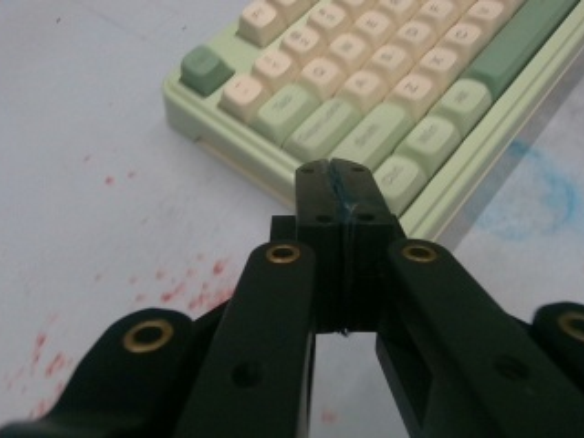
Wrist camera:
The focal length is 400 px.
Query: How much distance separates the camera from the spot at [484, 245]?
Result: about 153 mm
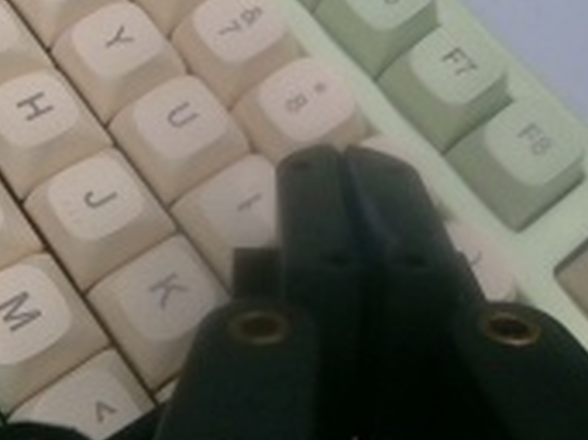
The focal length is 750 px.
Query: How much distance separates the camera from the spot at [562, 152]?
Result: about 127 mm
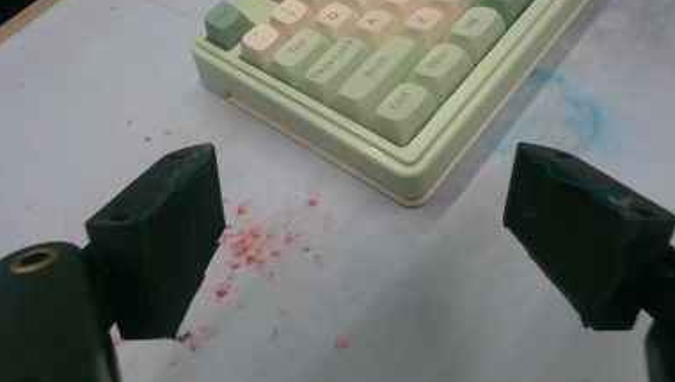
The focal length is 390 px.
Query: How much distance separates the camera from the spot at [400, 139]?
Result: about 137 mm
